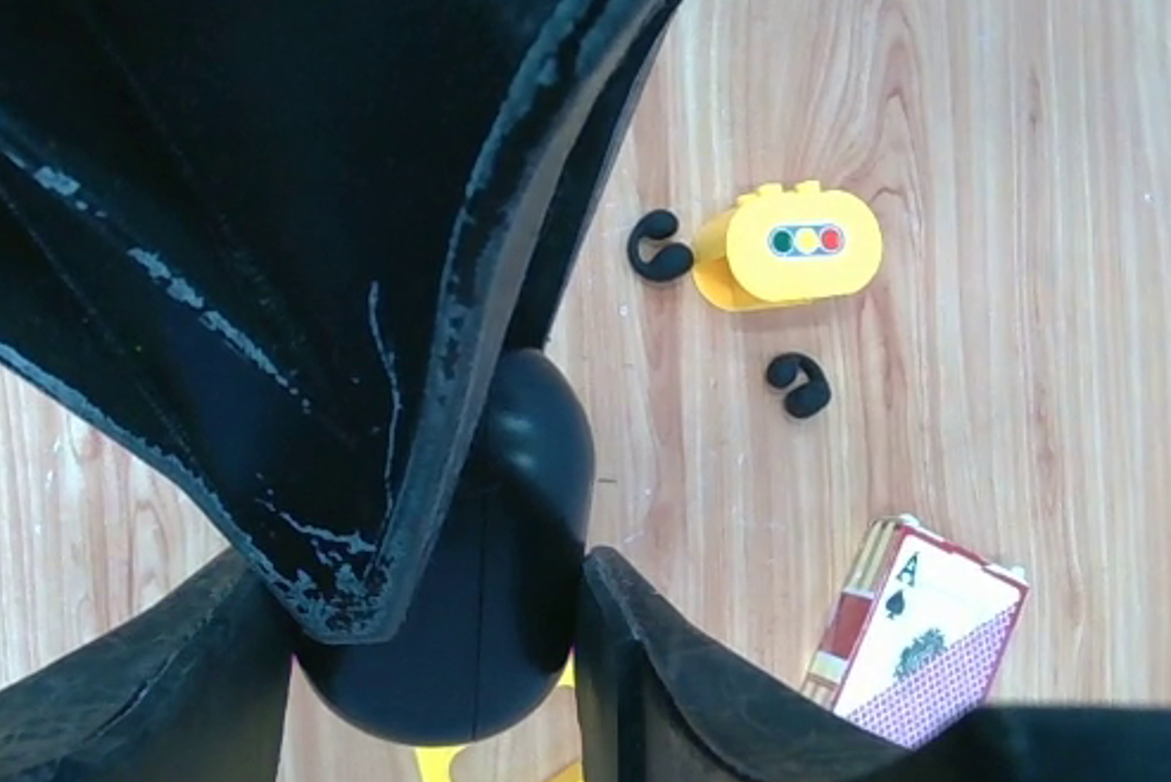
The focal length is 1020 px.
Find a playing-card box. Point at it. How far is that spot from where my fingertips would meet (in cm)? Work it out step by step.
Where the fingertips would meet: pixel (433, 560), depth ≈ 14.9 cm
Playing-card box: pixel (908, 657), depth ≈ 39.2 cm
Ahead = object depth - fingertip depth = 39.2 - 14.9 = 24.3 cm
Right of the fingertips ≈ 17.4 cm
Down from the fingertips ≈ 6.7 cm
Straight-line distance = sqrt(ahead^2 + right^2 + down^2) = sqrt(24.3^2 + 17.4^2 + 6.7^2) = 30.6 cm
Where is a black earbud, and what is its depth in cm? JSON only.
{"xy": [796, 369], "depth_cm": 39.8}
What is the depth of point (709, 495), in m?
0.395
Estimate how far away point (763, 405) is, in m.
0.401
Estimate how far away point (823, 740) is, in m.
0.073
